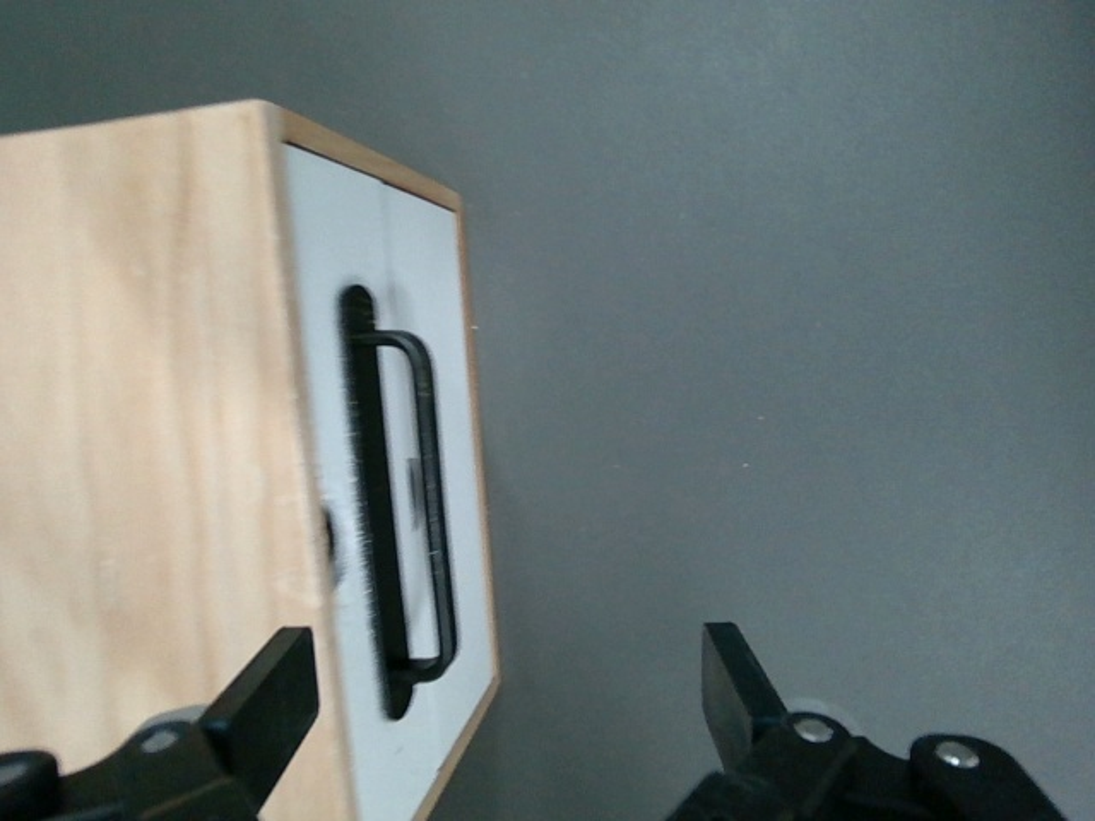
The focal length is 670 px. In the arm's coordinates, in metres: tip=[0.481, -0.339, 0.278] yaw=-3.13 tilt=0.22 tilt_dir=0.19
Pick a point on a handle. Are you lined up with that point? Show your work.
Handle: pixel (404, 671)
Going straight down, the gripper lands at: (629, 456)
Gap right in the picture ≈ -0.091 m
Gap up in the picture ≈ -0.075 m
Picture right, in the arm's axes = (cos(yaw), sin(yaw)) = (cos(-3.13), sin(-3.13)) = (-1.000, -0.012)
Picture up, in the arm's axes = (-sin(yaw), cos(yaw)) = (0.012, -1.000)
Move = gap right × picture right + gap up × picture up = -0.091 × (-1.000, -0.012) + (-0.075) × (0.012, -1.000) = (0.090, 0.076) m
New position = tip + move = (0.481, -0.339) + (0.090, 0.076) = (0.571, -0.263) m
Length of the move = √(0.090² + 0.076²) = 0.118 m
Lined up (within 0.02 m)? 0.118 ≥ 0.02, so no
